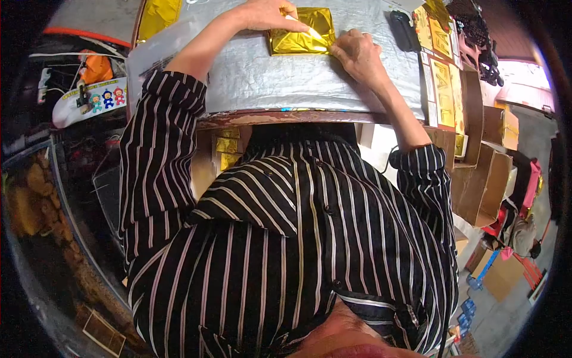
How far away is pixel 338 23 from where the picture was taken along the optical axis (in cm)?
26.6

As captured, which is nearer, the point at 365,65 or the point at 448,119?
the point at 365,65

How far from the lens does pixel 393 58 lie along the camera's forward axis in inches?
11.11

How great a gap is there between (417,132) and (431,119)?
140 mm

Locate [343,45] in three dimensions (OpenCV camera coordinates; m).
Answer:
(0.112, -0.242, 0.258)

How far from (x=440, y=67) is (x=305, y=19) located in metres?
0.349

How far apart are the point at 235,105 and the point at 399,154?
0.320 metres

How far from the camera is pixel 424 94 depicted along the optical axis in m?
0.289

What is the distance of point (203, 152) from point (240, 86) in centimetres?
77.2

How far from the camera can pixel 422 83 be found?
0.288 metres

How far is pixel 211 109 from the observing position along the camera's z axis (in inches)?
13.11

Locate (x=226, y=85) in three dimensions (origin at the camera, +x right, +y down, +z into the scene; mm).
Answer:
(-108, -182, 317)

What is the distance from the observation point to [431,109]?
291 mm

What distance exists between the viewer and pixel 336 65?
0.294 metres

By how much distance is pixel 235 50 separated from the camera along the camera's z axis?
29.3 cm

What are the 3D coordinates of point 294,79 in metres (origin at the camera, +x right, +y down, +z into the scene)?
(0.023, -0.189, 0.314)

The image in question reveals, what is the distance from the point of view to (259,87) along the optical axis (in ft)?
1.046

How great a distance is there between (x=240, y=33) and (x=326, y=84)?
8.08 inches

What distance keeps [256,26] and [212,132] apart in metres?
0.856
